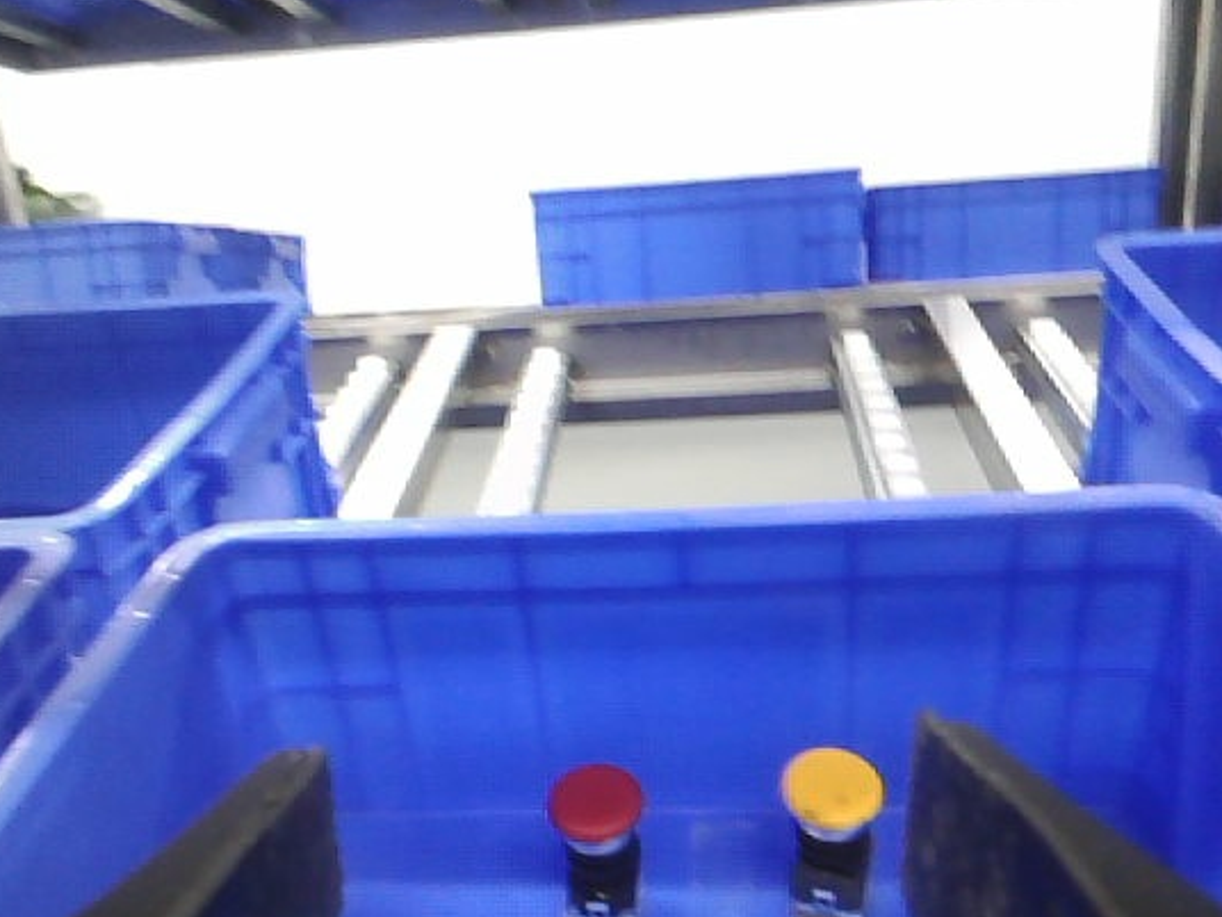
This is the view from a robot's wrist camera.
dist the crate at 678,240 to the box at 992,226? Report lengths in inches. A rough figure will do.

20 in

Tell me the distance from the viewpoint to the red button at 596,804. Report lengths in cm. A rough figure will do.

43 cm

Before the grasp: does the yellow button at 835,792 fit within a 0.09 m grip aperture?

yes

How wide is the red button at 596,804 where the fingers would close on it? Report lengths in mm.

37 mm

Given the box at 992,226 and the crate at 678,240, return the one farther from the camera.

the box

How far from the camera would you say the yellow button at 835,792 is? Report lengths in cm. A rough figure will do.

42 cm

